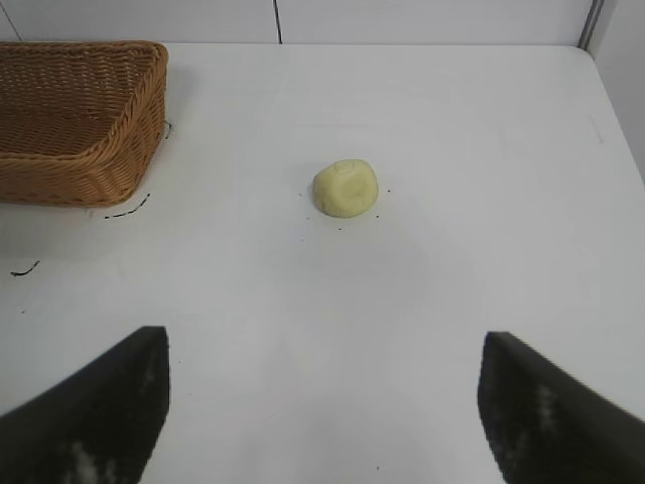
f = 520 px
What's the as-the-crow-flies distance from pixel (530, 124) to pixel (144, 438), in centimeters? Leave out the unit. 55.4
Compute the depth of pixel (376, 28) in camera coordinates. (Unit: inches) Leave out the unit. 26.4
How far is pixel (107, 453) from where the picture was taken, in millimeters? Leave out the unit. 90
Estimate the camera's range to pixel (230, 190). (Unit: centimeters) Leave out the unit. 51.5
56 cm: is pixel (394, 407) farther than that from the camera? No.
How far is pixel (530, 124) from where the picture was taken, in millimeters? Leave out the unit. 569
